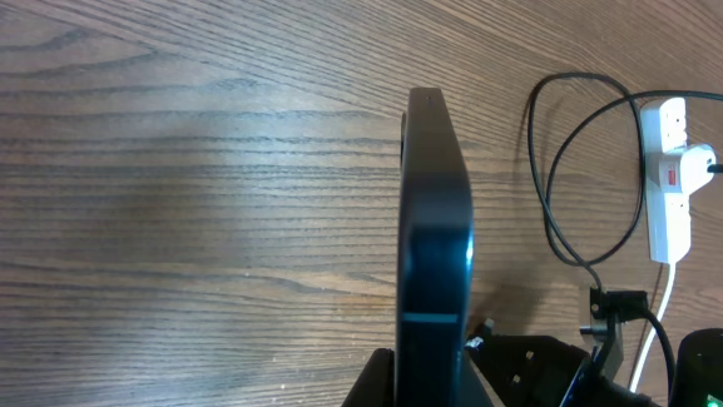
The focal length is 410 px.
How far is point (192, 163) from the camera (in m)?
0.242
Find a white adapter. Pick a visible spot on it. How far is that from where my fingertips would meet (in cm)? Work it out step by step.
Where the fingertips would meet: pixel (397, 370), depth ~ 9.5 cm
White adapter: pixel (678, 163), depth ~ 44.7 cm
Ahead = object depth - fingertip depth = 44.7 - 9.5 = 35.2 cm
Right of the fingertips ~ 30.7 cm
Down from the fingertips ~ -10.3 cm
Distance = sqrt(ahead**2 + right**2 + down**2) = sqrt(35.2**2 + 30.7**2 + (-10.3)**2) = 47.8 cm
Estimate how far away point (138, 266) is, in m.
0.235
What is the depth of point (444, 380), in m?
0.063
